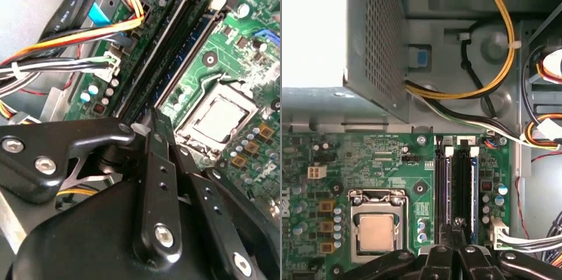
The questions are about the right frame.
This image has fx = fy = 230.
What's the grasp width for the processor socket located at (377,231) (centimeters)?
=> ~3.1 cm.
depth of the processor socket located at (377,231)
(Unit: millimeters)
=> ~201 mm.
